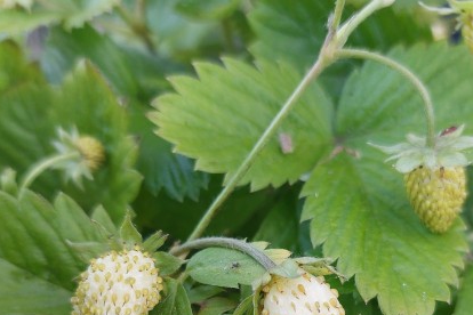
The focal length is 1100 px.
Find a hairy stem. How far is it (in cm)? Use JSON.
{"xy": [257, 148], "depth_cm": 17.6}
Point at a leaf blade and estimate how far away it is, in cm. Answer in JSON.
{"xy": [243, 120], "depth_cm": 18.9}
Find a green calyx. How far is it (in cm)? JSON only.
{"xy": [433, 153], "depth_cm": 17.2}
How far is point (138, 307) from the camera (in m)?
0.157
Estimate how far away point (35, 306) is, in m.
0.176
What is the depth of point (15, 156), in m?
0.203
